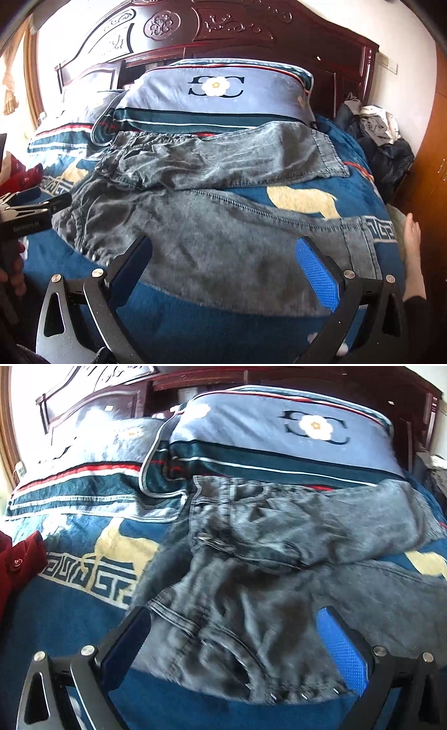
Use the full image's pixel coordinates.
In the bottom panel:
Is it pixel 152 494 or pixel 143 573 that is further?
pixel 152 494

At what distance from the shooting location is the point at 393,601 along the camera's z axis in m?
0.204

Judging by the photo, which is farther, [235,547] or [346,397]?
[346,397]

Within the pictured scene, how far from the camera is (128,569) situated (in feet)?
0.882

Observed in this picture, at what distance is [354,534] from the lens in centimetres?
29.4

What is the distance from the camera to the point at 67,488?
37.0cm

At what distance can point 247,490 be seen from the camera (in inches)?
14.14

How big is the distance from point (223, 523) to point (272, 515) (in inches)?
2.93

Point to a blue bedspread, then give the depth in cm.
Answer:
(72,612), 20.6 cm

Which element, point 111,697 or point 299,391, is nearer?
point 111,697

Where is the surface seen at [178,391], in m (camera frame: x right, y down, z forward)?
(-0.197, -0.648, 0.635)

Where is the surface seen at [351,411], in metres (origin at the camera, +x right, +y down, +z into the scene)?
(0.364, -0.398, 0.390)

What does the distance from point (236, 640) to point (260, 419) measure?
46.8cm

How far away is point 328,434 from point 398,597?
1.303 feet

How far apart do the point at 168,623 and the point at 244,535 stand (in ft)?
0.513

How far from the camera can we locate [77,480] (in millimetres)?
365

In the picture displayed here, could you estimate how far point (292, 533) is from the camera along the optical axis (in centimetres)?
26.7

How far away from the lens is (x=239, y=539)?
280mm

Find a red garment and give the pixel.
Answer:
[4, 579]
